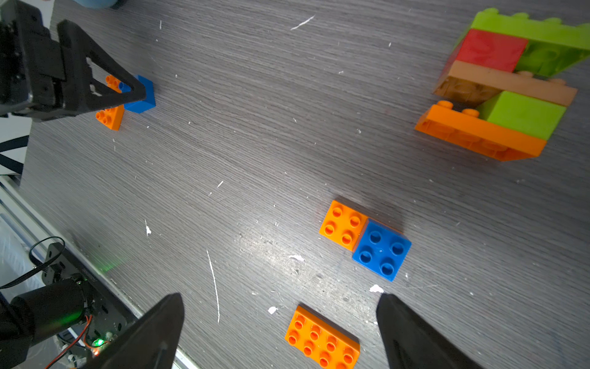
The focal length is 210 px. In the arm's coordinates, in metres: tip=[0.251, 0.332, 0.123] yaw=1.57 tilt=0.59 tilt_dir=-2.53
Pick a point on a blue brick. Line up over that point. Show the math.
Blue brick: at (384, 246)
Spot straight below the gripper: (328, 244)
Error right in the image ≈ 0.046 m
Error up in the image ≈ 0.010 m
Image right, in the arm's axes = (cos(yaw), sin(yaw)) = (cos(1.57), sin(1.57)) = (0.001, 1.000)
Image up, in the arm's axes = (-sin(yaw), cos(yaw)) = (-1.000, 0.001)
Move = error right × image right + error up × image up = 0.046 × (0.001, 1.000) + 0.010 × (-1.000, 0.001) = (-0.010, 0.046) m
Target = tip + move = (0.251, 0.332) + (-0.010, 0.046) = (0.241, 0.378) m
Length of the move = √((-0.010)² + 0.046²) = 0.047 m
Lined up before moving (within 0.02 m)? 0.047 ≥ 0.02, so no
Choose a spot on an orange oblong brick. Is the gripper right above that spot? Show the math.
Orange oblong brick: at (494, 141)
Spot straight below the gripper: (328, 244)
Error right in the image ≈ 0.109 m
Error up in the image ≈ 0.078 m
Image right, in the arm's axes = (cos(yaw), sin(yaw)) = (cos(1.57), sin(1.57)) = (0.001, 1.000)
Image up, in the arm's axes = (-sin(yaw), cos(yaw)) = (-1.000, 0.001)
Move = error right × image right + error up × image up = 0.109 × (0.001, 1.000) + 0.078 × (-1.000, 0.001) = (-0.078, 0.109) m
Target = tip + move = (0.251, 0.332) + (-0.078, 0.109) = (0.173, 0.441) m
Length of the move = √((-0.078)² + 0.109²) = 0.134 m
Lined up (within 0.02 m)? 0.134 ≥ 0.02, so no
